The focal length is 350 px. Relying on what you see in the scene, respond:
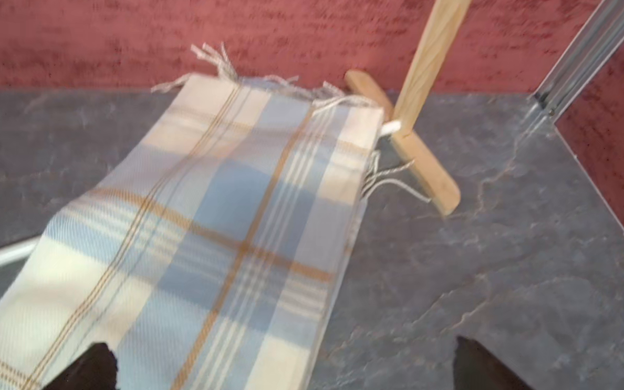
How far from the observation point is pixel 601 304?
370 millimetres

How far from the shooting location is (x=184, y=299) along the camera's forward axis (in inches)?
12.36

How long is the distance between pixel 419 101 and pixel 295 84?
0.188m

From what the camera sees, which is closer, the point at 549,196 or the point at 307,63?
the point at 549,196

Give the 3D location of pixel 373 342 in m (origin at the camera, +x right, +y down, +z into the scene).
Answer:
(0.052, 0.118, 0.328)

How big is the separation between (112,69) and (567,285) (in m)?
0.576

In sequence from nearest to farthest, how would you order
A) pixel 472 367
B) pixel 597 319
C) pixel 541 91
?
pixel 472 367, pixel 597 319, pixel 541 91

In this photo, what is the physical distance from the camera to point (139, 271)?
1.045 ft

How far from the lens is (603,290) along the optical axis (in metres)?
0.377

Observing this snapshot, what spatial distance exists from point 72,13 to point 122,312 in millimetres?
334

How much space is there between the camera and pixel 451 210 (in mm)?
403

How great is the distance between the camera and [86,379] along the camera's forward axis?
0.270 ft

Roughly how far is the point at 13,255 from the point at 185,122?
211 millimetres

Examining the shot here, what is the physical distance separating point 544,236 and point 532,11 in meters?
0.262

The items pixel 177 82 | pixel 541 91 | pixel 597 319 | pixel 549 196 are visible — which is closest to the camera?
pixel 597 319

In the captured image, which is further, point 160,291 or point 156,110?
point 156,110

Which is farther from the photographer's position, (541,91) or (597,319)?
(541,91)

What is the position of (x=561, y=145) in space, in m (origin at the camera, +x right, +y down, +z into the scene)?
(0.312, -0.061, 0.476)

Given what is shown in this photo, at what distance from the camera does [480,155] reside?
454 millimetres

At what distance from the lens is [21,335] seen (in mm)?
274

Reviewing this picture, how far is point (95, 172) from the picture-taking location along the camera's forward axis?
378 millimetres

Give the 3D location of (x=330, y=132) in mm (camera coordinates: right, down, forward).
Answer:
(19, -68, 402)

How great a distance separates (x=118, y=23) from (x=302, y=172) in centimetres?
28.7
